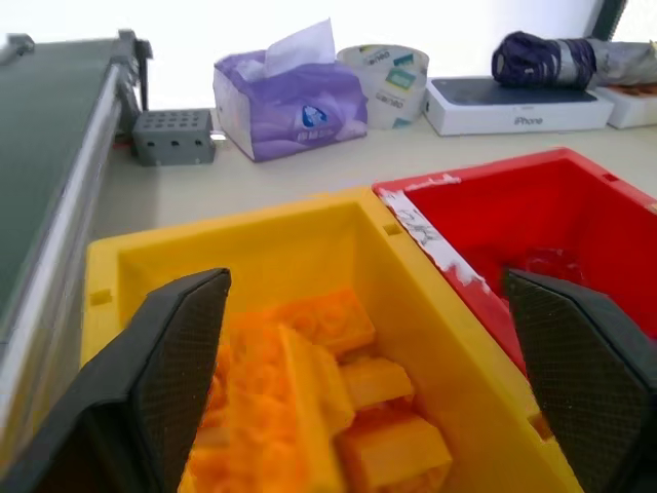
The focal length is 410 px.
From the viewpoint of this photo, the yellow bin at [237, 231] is 17 centimeters away.
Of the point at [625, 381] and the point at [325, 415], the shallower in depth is the point at [625, 381].
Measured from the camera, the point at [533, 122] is 42 centimeters away.
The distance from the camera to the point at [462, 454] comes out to 14 centimeters.
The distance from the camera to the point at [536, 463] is 10 centimeters.
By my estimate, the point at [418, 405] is 17 centimeters from the camera.
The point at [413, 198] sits 20 centimeters from the camera.
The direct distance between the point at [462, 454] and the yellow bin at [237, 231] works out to 12 centimeters.
